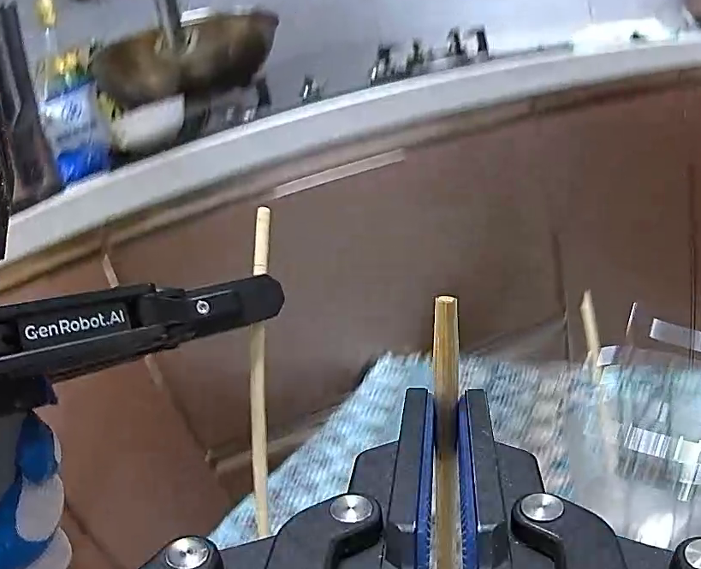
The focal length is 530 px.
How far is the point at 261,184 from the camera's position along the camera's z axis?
1.979 feet

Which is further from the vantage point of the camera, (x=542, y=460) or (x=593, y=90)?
(x=593, y=90)

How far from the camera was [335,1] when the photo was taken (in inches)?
41.86

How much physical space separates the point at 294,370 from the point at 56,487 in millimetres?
545

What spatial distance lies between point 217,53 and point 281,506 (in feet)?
2.010

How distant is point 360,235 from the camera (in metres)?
0.652

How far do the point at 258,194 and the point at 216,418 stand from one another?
12.19 inches

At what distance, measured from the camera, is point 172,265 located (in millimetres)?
611

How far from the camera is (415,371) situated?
0.664 meters

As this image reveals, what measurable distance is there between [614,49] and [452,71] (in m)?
0.250

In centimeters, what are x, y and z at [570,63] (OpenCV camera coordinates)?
(28.8, -30.0, 62.2)

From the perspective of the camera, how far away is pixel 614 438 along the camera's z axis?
1.046 feet

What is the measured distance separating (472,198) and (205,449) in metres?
0.506

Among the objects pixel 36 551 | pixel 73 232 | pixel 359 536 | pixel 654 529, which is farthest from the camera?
pixel 73 232

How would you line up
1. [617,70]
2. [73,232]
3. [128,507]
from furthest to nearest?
[128,507], [617,70], [73,232]

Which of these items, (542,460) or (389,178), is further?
(389,178)

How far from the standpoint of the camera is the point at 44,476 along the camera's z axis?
14.6 cm

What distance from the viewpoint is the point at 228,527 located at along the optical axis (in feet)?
1.649

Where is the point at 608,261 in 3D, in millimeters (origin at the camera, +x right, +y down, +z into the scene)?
(399, -35, 753)

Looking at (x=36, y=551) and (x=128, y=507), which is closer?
(x=36, y=551)

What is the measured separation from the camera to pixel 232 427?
705 mm

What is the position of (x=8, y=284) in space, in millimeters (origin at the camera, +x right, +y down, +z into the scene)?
(-437, 3, 567)

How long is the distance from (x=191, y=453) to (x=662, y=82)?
35.25 inches
